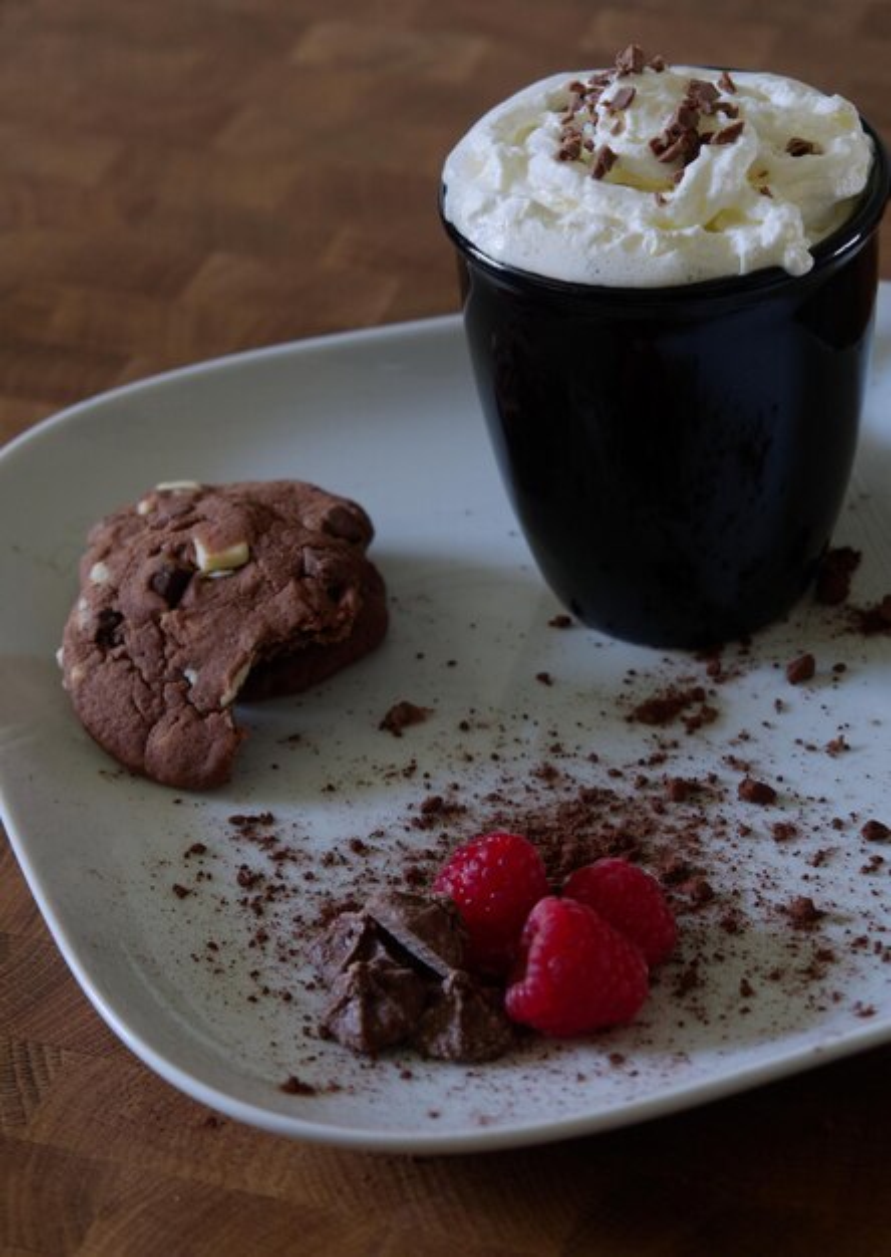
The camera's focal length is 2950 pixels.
| est. length of the whipped cream swirl | 0.067 metres |
| physical length of the chocolate chip cookie seen at (213, 617) | 0.059 metres |
| the chocolate chunk seen at (374, 1004) distance from viewpoint | 0.433 metres |
